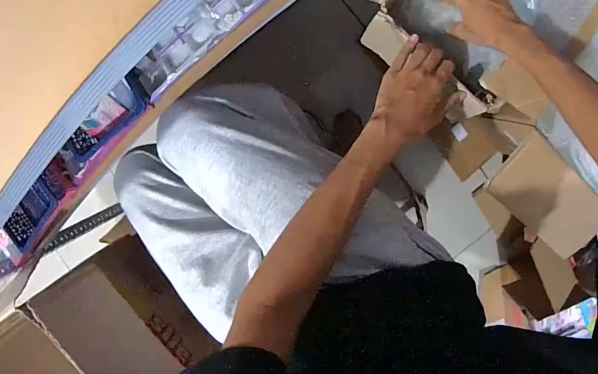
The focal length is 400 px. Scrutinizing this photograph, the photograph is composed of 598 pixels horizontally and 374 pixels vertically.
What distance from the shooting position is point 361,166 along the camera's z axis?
411 mm

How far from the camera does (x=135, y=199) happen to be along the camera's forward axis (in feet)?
1.795

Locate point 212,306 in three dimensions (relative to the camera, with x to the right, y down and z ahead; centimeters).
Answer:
(-11.4, 16.0, 50.7)

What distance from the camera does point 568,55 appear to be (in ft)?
1.415

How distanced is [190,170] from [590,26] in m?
0.574

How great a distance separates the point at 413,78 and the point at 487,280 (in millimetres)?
789

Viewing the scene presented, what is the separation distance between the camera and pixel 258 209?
45.7 centimetres

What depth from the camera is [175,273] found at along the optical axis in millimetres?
527

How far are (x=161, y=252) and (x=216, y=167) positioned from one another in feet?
0.534

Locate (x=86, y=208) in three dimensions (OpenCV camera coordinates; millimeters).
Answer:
(-607, 83, 1039)

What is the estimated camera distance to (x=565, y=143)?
1.485 feet

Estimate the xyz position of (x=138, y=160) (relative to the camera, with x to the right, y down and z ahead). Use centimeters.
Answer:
(-23.6, -3.1, 56.0)

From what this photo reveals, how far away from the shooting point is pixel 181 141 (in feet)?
1.569

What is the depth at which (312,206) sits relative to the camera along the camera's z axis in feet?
1.313

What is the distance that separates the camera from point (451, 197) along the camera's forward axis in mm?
1001
